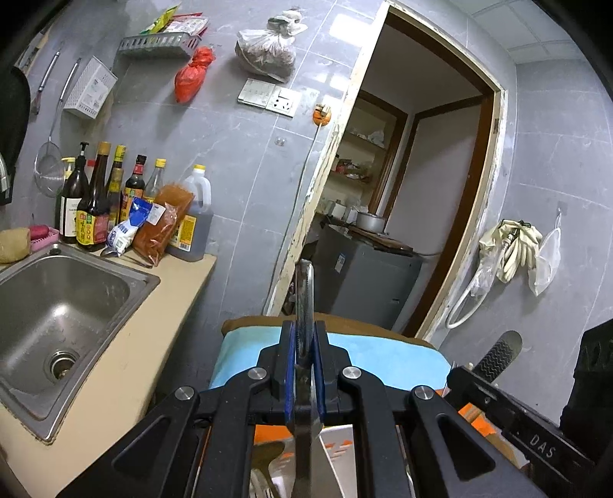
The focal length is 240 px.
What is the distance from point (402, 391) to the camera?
7.3 centimetres

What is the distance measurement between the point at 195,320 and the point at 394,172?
1.90 metres

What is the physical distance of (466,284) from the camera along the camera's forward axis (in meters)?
0.88

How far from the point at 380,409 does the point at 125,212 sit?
72.5 centimetres

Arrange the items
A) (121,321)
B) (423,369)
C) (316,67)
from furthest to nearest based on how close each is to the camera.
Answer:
1. (316,67)
2. (423,369)
3. (121,321)

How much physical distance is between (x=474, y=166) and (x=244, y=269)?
1107mm

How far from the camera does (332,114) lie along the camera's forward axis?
1.947ft

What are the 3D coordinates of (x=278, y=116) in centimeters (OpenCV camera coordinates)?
(-7.1, -42.8, 57.0)

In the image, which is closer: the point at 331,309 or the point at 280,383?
the point at 280,383

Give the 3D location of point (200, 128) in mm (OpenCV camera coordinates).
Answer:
(-295, -395, 544)

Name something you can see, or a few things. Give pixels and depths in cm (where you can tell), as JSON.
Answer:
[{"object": "steel sink", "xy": [58, 307]}, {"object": "white holder", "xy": [337, 444], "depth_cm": 14.9}, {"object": "beige counter", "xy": [153, 337], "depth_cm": 29.4}, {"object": "ridged metal handle", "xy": [498, 356]}, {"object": "thick metal utensil handle", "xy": [305, 303], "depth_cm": 11.3}, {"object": "striped cloth", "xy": [383, 360], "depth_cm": 42.5}]

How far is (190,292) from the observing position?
17.81 inches

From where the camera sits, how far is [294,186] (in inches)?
25.81

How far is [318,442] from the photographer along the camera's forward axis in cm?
12.7

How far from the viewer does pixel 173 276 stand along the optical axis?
0.48 m

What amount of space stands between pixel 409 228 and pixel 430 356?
1.24 m

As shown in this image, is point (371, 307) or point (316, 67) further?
point (371, 307)

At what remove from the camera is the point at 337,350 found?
99mm
